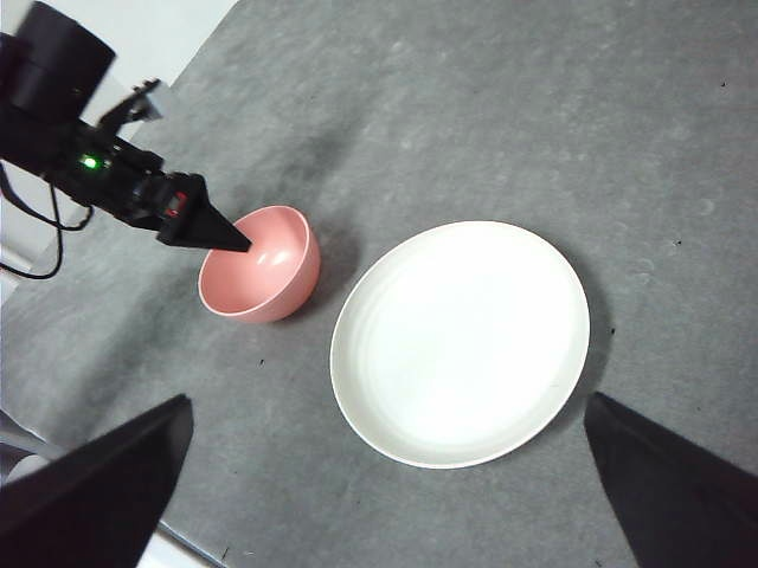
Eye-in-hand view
<question>Q: lateral offset of the bowl @ column 267, row 266 from the end effector's fingertips. Report lengths in inches.</question>
<answer>left: 4.9</answer>
<question>Along the line the hand is pointing, how far ahead of the fingertips does the bowl @ column 267, row 266 lie? Report lengths in inches.</question>
<answer>16.1</answer>
<question>Exercise: find the lateral displacement from the fingertips to the plate @ column 462, row 343. Report lengths in inches.</question>
<answer>right: 2.2</answer>
